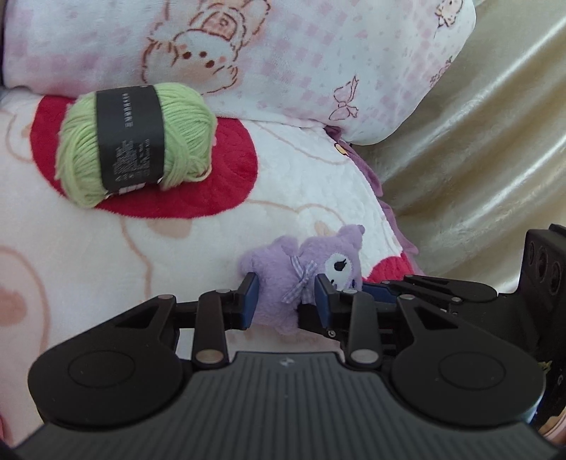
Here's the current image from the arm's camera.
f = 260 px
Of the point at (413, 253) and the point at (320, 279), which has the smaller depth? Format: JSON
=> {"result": "point at (320, 279)"}
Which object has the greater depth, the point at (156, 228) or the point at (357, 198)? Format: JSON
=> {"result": "point at (357, 198)"}
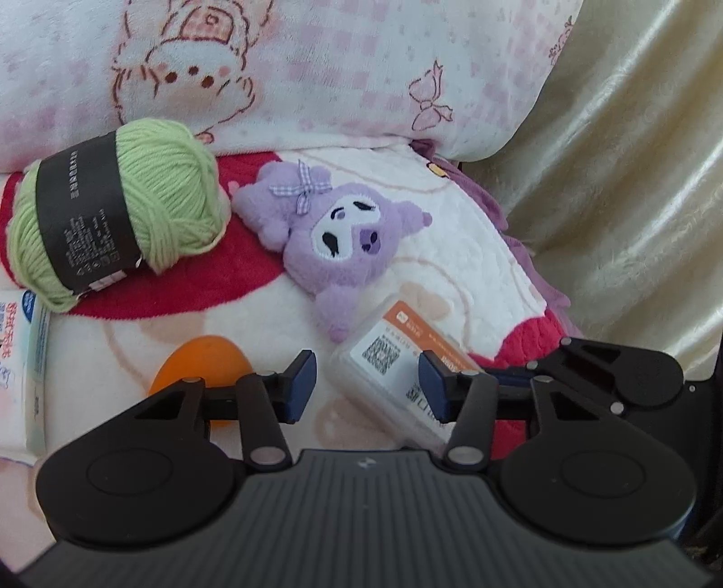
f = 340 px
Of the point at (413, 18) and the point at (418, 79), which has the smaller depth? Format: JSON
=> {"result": "point at (413, 18)"}
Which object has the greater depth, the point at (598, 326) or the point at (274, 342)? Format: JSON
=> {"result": "point at (598, 326)"}
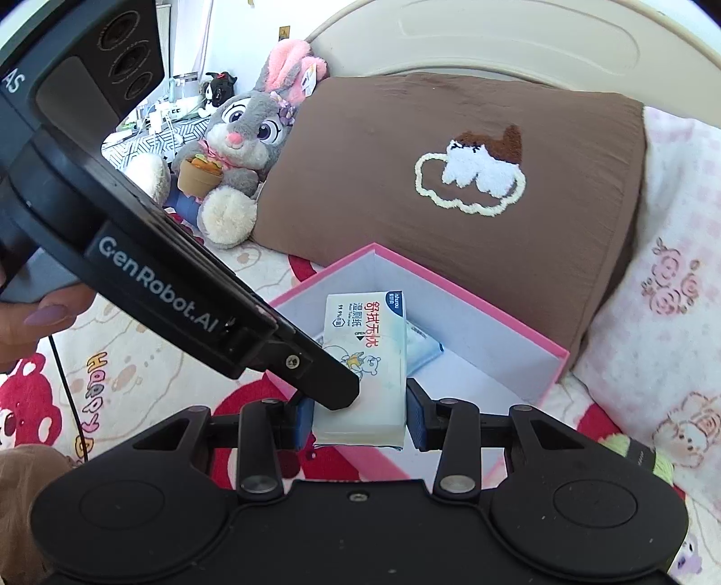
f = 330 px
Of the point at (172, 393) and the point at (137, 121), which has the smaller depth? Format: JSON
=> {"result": "point at (172, 393)"}
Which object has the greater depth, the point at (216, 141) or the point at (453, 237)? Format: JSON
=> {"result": "point at (216, 141)"}
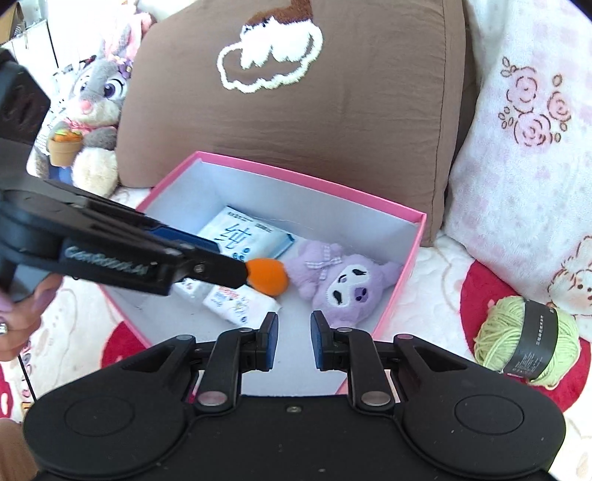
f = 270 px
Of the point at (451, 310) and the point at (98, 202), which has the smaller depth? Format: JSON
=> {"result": "point at (98, 202)"}
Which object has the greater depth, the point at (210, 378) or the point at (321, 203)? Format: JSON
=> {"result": "point at (321, 203)"}
